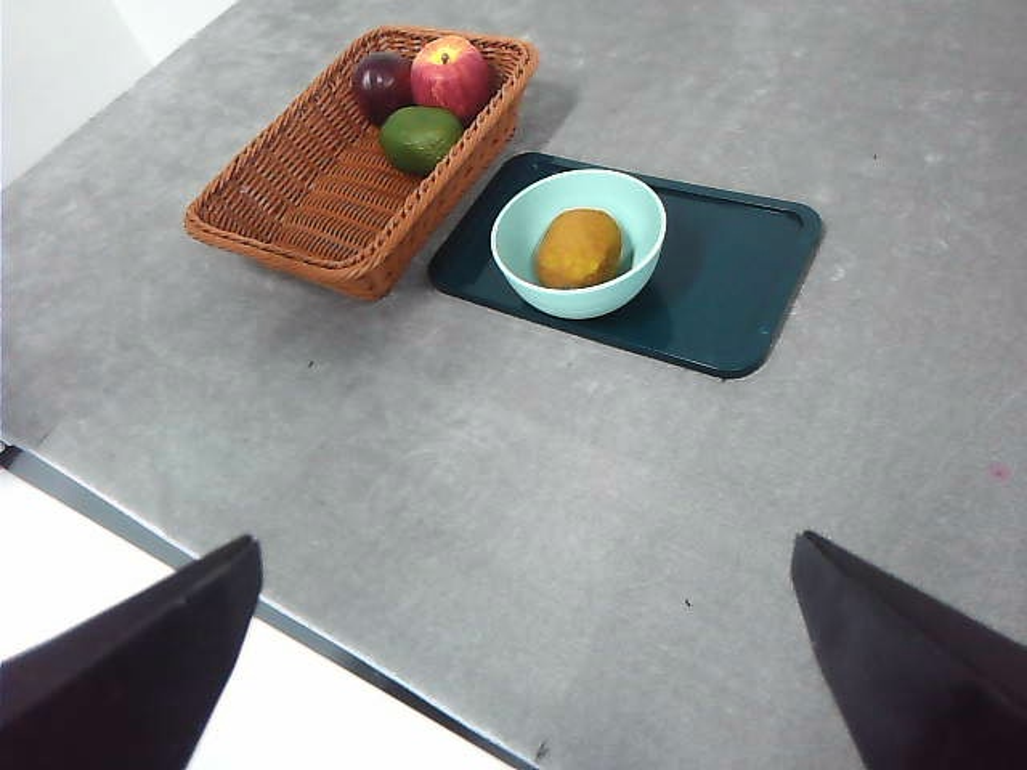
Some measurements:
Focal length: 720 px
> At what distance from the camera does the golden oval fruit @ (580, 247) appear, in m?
Approximately 0.493 m.
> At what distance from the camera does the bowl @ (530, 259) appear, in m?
Approximately 0.525 m.
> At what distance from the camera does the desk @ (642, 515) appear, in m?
Approximately 0.427 m.
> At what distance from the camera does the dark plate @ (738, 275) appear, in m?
Approximately 0.515 m.
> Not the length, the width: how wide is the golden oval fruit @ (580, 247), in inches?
Approximately 2.3 in.
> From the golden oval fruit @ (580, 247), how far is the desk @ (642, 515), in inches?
About 7.3 in, straight-line.
